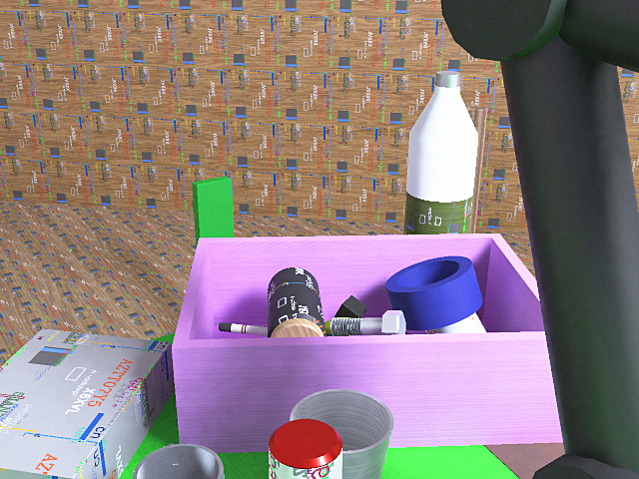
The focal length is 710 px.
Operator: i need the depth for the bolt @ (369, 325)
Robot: about 73.2 centimetres
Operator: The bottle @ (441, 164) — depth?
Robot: about 88.6 centimetres
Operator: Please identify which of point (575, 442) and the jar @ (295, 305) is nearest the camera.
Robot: point (575, 442)
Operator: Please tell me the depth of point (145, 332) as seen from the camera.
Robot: about 266.1 centimetres
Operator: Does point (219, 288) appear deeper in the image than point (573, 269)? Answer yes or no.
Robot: yes
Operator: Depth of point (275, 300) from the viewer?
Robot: about 76.7 centimetres
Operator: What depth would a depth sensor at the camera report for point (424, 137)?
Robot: about 88.6 centimetres
